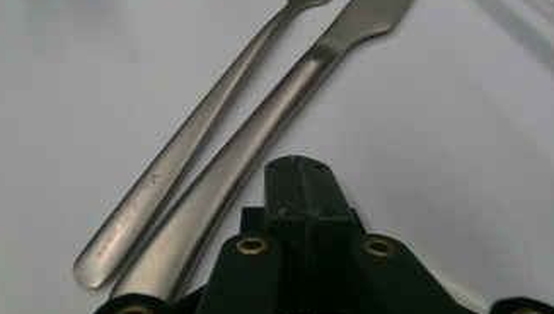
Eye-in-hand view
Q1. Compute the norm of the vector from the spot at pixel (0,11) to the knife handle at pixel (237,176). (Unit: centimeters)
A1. 15.5 cm.

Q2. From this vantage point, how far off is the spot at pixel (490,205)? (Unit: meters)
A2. 0.111 m.

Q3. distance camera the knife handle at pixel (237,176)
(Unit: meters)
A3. 0.115 m.

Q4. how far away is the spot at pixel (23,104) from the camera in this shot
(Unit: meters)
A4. 0.142 m.

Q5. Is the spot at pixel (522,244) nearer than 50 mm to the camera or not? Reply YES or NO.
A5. NO.

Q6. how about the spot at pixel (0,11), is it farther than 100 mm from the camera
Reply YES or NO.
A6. YES.

